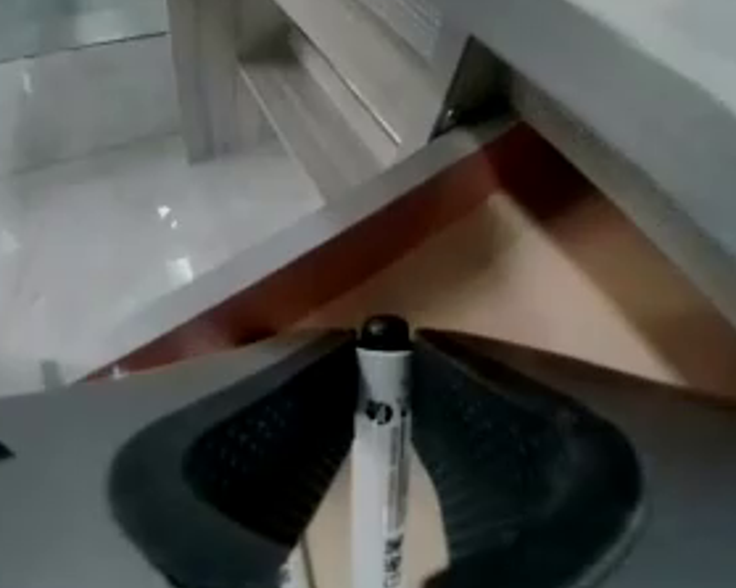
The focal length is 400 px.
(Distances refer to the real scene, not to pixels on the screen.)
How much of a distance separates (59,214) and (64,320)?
0.241 m

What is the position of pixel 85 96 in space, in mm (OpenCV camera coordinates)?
(-593, -356, 653)

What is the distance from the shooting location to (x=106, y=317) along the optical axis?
68.0cm

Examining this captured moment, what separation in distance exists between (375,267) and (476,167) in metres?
0.049

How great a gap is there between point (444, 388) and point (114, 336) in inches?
3.60

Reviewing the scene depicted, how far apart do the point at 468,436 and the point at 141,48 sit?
0.863 m

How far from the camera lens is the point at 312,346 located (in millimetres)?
107

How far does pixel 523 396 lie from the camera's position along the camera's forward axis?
0.080 metres

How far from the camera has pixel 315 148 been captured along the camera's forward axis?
1.988 feet

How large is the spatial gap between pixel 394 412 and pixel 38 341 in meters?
0.779

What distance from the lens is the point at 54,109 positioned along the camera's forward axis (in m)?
0.640

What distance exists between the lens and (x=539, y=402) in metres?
0.077

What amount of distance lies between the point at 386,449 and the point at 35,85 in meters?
0.891

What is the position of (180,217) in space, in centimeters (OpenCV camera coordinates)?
(-39.2, -14.0, 79.1)

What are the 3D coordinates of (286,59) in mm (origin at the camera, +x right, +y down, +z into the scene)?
(-169, -448, 679)

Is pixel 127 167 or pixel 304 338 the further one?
pixel 127 167

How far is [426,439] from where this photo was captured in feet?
0.396

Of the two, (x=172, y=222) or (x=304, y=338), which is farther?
(x=172, y=222)

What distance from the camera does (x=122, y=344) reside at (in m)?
0.110

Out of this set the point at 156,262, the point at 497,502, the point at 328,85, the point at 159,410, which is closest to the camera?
the point at 159,410

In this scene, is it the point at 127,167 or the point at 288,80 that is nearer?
the point at 288,80

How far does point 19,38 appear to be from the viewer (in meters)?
0.536

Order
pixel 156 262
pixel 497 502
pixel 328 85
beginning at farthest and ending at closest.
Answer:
pixel 156 262, pixel 328 85, pixel 497 502
